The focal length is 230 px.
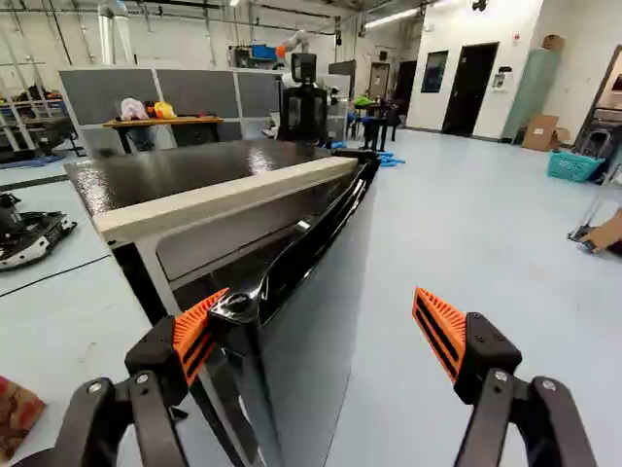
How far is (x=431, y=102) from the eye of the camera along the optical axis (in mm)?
6481

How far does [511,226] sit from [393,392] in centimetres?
194.4

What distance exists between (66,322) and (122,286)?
0.271 metres

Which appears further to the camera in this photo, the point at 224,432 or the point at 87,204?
the point at 224,432

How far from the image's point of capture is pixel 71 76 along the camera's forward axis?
202.3cm

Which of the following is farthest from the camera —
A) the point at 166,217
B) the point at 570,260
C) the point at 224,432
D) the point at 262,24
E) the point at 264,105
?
the point at 262,24

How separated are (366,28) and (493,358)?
8.845 meters

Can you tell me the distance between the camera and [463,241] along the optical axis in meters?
1.763

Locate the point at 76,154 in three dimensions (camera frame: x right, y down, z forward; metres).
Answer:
(-4.121, -1.493, 3.819)

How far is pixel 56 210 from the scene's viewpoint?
208.9 cm

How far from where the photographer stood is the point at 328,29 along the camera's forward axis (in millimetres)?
6268

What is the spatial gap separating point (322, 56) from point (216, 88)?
542.1 cm

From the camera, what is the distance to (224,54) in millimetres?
5596

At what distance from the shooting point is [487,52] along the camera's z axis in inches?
202.98

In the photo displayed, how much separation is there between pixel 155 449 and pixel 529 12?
24.741 feet

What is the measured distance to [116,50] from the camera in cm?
233.9

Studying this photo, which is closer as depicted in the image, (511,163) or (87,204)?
(87,204)

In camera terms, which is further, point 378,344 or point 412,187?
point 412,187

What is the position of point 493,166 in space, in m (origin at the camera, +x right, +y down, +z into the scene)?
(2.829, -1.237, 3.766)

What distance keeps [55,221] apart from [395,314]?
2.423 metres

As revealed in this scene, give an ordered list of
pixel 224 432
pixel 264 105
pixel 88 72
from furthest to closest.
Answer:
pixel 264 105, pixel 88 72, pixel 224 432

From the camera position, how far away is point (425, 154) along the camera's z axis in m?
4.451

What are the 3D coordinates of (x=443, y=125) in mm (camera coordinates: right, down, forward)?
(3434, -3268, 6423)
